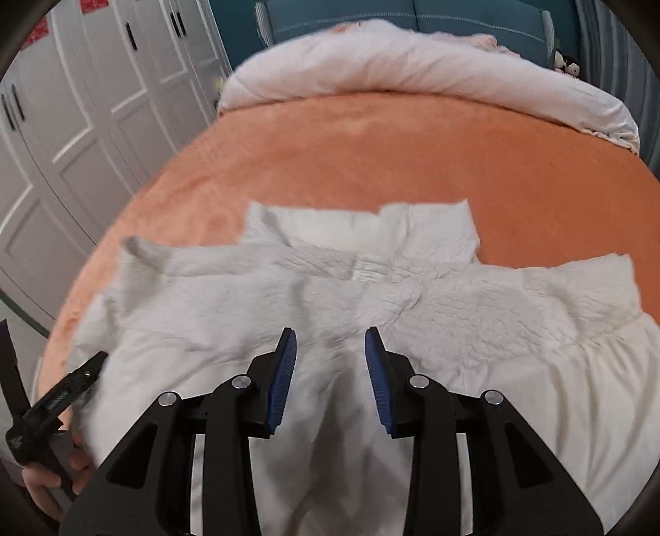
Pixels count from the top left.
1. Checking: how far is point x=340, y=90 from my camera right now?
I'd say 66.5 centimeters.
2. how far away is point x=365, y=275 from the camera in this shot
18.4 centimeters, roughly.
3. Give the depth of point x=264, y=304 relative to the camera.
Looks like 17.3 centimeters.
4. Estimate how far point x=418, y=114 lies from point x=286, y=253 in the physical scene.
It's about 48.7 centimeters.
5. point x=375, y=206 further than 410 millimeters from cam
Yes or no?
No.
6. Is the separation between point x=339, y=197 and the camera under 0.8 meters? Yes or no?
Yes.
